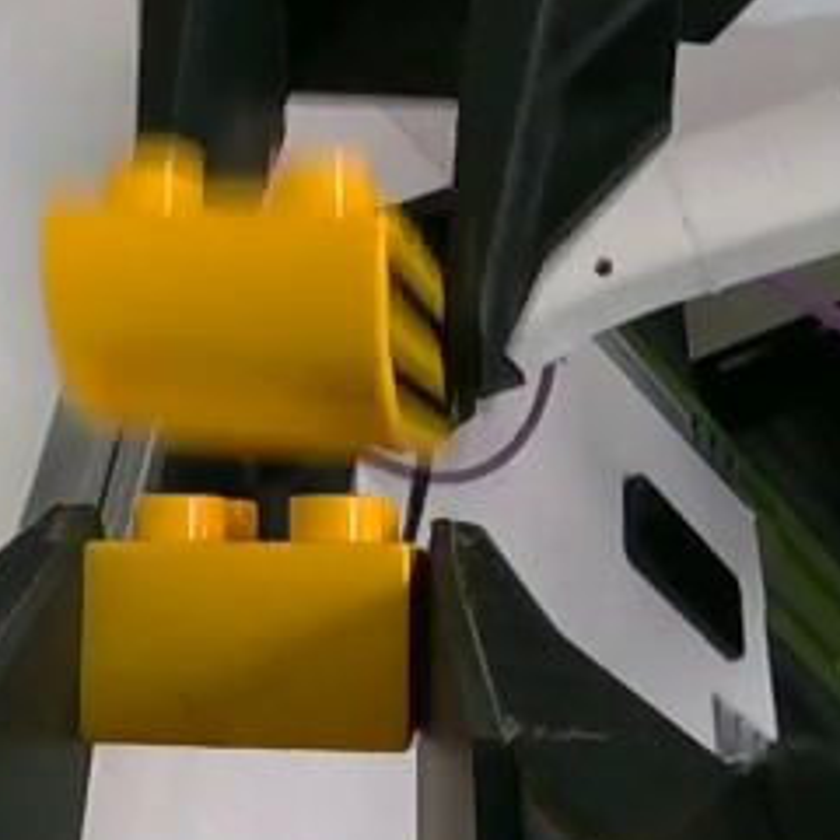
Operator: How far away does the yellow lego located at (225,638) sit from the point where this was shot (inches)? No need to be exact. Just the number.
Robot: 5
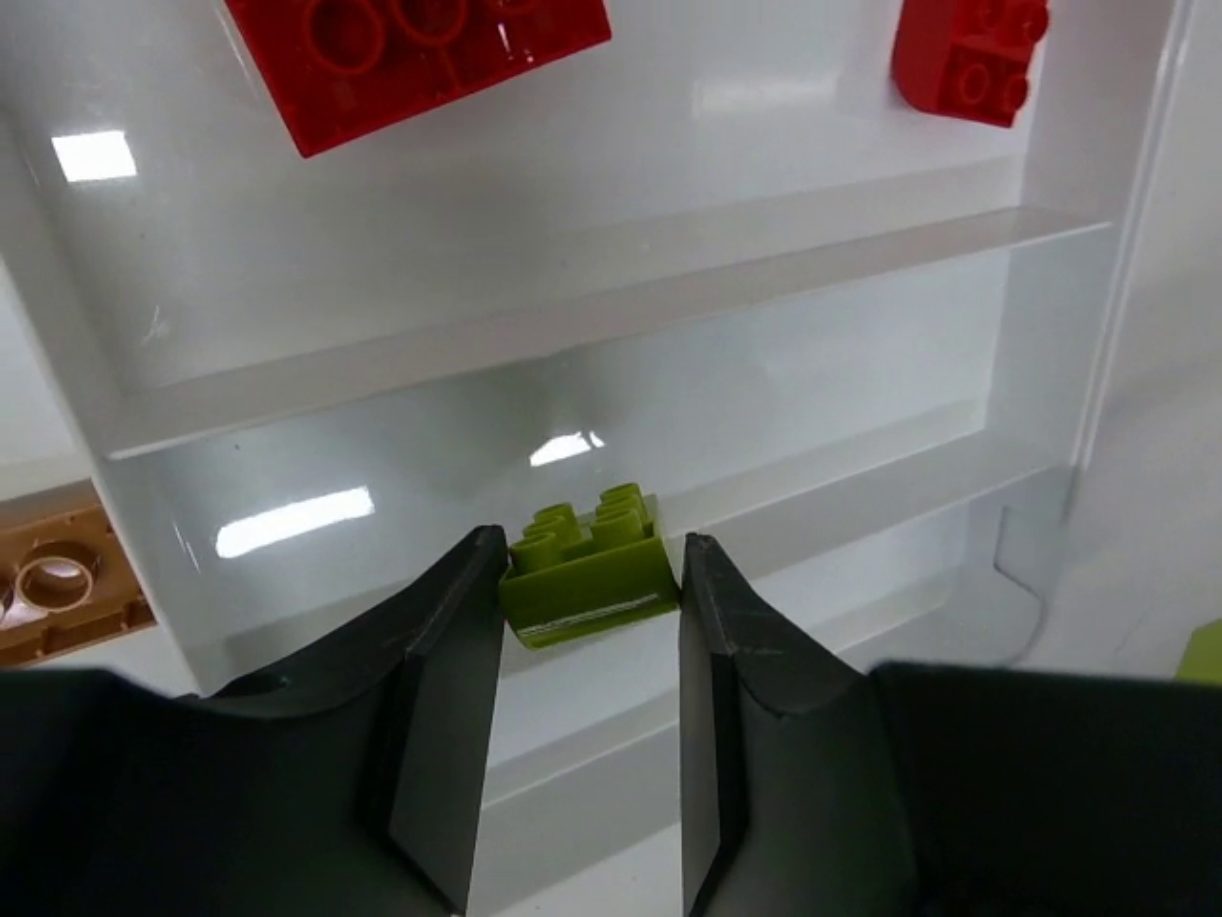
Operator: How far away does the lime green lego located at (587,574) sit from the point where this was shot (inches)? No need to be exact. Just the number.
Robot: 5
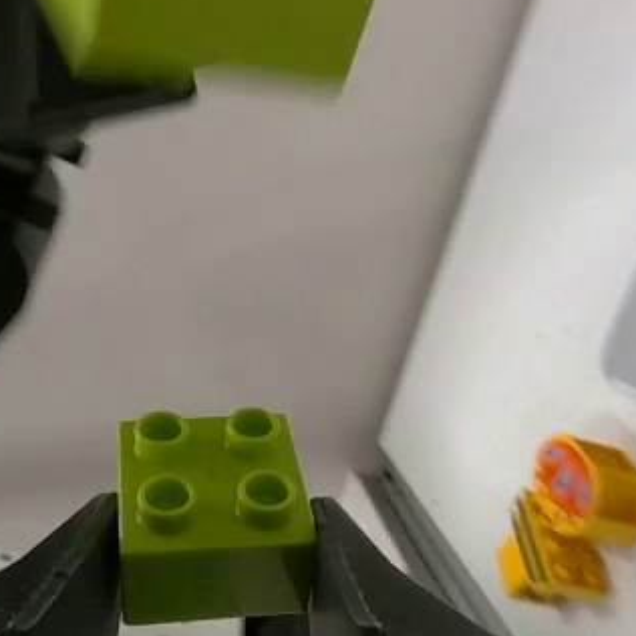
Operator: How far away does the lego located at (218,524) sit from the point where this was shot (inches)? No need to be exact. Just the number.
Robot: 5
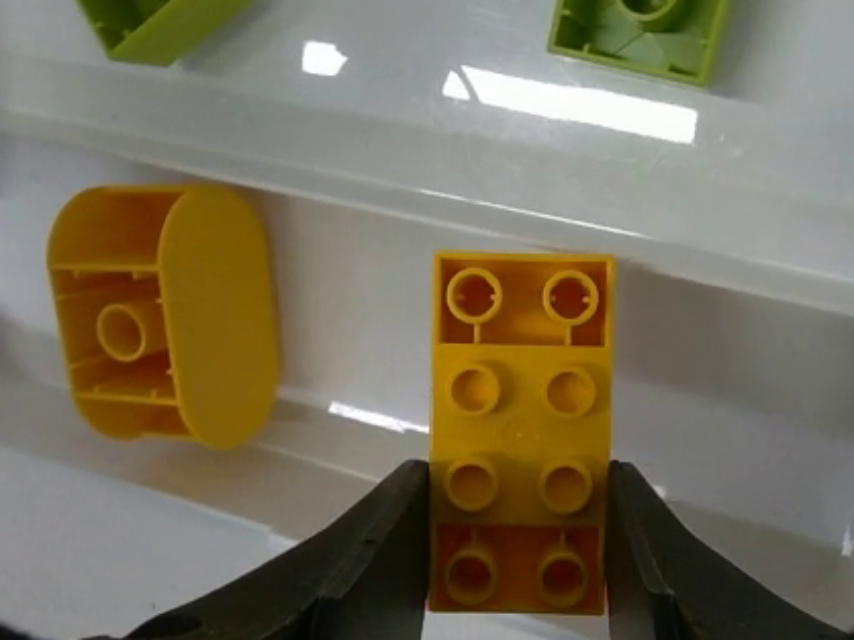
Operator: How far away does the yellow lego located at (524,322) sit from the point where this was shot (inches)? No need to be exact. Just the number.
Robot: 6
